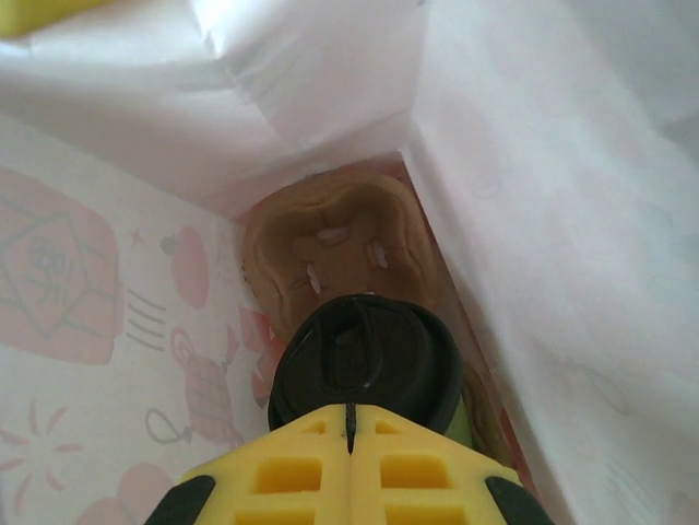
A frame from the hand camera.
- Which is closer to where the photo was taken from, the takeout coffee at (x=366, y=361) or the pulp carrier at (x=328, y=235)?
- the takeout coffee
- Judging from the image, how far is the pulp carrier at (x=328, y=235) from the spot at (x=478, y=496)? Measure in inches.
- 8.5in
- The spot at (x=478, y=496) is how far from the camera? Measure in inches.
- 2.3in
- camera to the spot at (x=292, y=479) distance pls
Measure in inches.
- 2.8in
- how far past the spot at (x=398, y=473) is the spot at (x=368, y=245), depth-wise
Measure in inches.
- 7.5in
